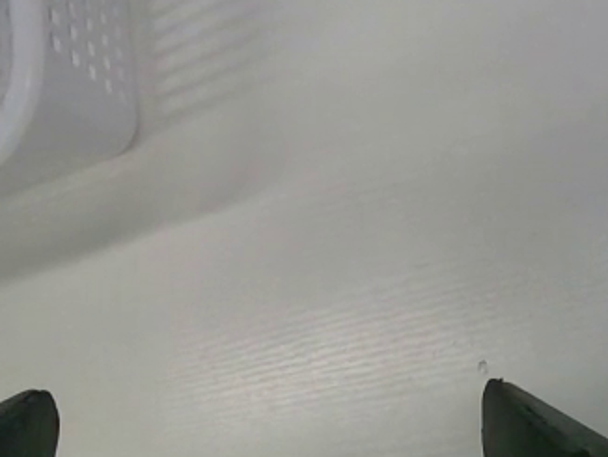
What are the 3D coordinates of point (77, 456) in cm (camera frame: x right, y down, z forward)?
(-11.1, 11.1, 34.9)

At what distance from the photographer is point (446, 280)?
278mm

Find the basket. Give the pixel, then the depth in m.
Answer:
(75, 41), 0.295 m

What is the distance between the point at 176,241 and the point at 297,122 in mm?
78

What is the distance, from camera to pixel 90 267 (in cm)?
36.1

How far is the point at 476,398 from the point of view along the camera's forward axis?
26.6 centimetres

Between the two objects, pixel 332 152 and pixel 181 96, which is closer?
pixel 332 152

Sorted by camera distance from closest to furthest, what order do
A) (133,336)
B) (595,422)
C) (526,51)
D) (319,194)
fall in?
1. (595,422)
2. (526,51)
3. (319,194)
4. (133,336)

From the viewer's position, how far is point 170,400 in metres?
0.33

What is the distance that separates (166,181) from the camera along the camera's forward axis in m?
0.35

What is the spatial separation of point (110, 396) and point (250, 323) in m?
0.09

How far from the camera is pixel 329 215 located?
0.30m

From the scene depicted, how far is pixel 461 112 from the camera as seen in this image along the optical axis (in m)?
0.28

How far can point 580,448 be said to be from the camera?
4.10 inches

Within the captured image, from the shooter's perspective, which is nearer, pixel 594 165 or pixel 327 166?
pixel 594 165

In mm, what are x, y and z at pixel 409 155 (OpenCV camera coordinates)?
(41, -28, 292)

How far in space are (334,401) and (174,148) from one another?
14.0 cm

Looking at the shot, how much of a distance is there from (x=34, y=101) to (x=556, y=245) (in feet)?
0.61
